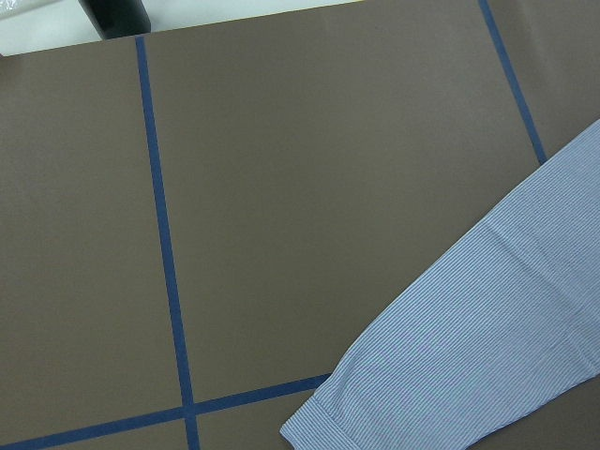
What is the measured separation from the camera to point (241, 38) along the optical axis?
0.488 metres

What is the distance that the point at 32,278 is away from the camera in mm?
413

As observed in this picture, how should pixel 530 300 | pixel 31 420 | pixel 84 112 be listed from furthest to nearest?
pixel 84 112, pixel 530 300, pixel 31 420

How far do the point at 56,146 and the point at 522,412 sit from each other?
52.1 centimetres

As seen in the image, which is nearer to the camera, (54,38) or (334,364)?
(334,364)

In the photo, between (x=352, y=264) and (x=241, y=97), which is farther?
(x=241, y=97)

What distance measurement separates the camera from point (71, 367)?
39.4 centimetres

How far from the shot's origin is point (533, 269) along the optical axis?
1.412 feet

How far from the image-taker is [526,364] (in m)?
0.407

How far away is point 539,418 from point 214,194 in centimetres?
37.2

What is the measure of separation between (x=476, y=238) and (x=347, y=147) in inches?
6.31

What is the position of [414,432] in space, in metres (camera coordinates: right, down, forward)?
(0.101, 0.182, 0.386)

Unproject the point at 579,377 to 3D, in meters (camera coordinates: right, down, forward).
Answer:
(0.261, 0.140, 0.405)

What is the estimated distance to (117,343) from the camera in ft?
1.314

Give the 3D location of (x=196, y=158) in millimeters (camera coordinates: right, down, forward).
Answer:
(-107, -71, 450)

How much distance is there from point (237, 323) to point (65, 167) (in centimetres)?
23.8

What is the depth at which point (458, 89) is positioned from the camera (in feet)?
1.578

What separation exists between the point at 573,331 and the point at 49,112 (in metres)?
0.571

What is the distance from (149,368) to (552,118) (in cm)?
48.8

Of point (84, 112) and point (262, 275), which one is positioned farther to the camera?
point (84, 112)

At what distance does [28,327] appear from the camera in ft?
1.317

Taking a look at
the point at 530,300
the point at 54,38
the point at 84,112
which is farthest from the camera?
the point at 54,38

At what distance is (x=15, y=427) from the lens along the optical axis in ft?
1.245
